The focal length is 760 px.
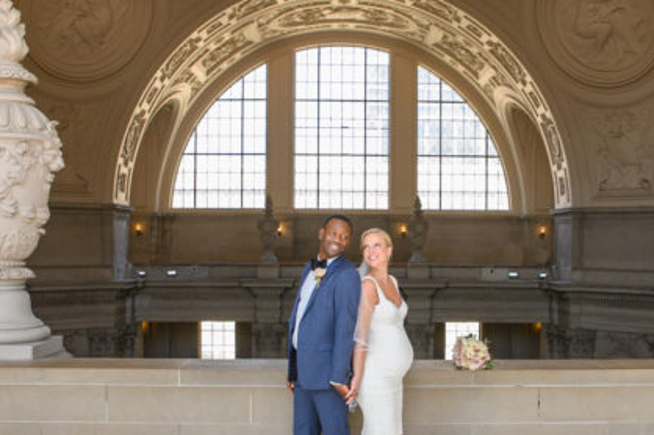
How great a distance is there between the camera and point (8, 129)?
593 centimetres

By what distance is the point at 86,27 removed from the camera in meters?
18.2

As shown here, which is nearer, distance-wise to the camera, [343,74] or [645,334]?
[645,334]

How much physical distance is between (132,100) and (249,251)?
7.15m

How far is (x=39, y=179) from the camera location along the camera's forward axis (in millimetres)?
6106

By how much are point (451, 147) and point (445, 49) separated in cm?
341

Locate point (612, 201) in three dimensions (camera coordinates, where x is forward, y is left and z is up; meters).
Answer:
(18.00, -6.87, 0.40)

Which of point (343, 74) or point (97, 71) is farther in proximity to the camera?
point (343, 74)

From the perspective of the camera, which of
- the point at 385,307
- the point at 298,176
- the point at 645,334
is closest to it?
the point at 385,307

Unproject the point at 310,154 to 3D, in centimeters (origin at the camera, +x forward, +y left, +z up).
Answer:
(2487, 52, 204)

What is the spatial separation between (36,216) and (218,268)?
15.1 m

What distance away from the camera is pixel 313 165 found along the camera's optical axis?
2483cm

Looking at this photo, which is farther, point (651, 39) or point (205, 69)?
point (205, 69)

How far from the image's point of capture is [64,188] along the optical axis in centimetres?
1831

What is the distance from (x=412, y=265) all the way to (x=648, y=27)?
26.5 feet

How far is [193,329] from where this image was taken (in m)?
22.9

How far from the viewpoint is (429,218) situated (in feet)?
79.9

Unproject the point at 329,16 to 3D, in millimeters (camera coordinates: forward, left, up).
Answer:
(22405, -87, 5805)

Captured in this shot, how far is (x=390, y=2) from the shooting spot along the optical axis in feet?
67.3

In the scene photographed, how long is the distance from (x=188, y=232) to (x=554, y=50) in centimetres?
1252

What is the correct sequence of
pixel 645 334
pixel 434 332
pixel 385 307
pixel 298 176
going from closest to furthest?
pixel 385 307 → pixel 645 334 → pixel 434 332 → pixel 298 176

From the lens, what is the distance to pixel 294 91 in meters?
24.7

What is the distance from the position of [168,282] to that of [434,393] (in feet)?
51.7
